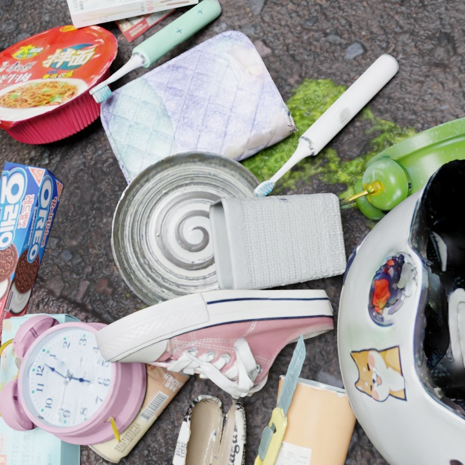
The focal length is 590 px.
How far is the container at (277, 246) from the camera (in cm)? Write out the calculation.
Endpoints: (210, 237), (343, 237)
Actual size ≈ 13.0 cm
Size in pixels = 343 - 210 = 133 px
Distance from the camera = focal length · actual size / size in pixels = 590 · 13.0 / 133 = 57.7 cm
